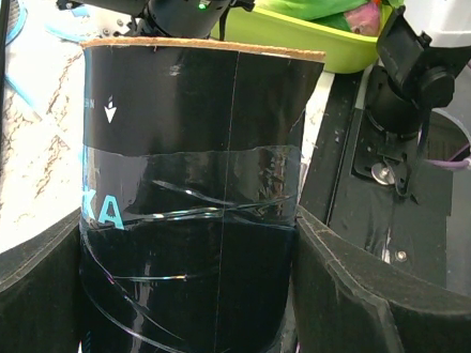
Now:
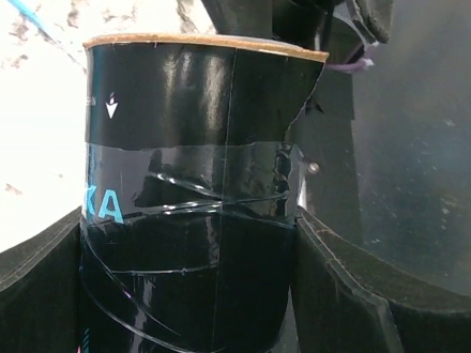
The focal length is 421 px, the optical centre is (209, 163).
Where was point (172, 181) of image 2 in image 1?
moved
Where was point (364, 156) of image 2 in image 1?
[457, 255]
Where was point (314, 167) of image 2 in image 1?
[401, 255]
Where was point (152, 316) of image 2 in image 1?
moved
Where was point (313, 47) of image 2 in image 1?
[415, 141]
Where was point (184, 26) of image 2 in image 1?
hidden
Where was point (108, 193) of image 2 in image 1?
moved
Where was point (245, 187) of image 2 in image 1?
moved
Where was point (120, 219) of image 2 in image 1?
moved
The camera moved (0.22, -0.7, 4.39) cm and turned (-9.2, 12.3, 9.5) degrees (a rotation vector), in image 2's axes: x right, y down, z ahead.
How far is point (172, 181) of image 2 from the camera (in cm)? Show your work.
Same point in image 1: it moved, so can't triangulate
Estimated depth ≈ 9.9 cm
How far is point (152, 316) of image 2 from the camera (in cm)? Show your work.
Same point in image 1: it moved, so can't triangulate
Estimated depth ≈ 10.4 cm
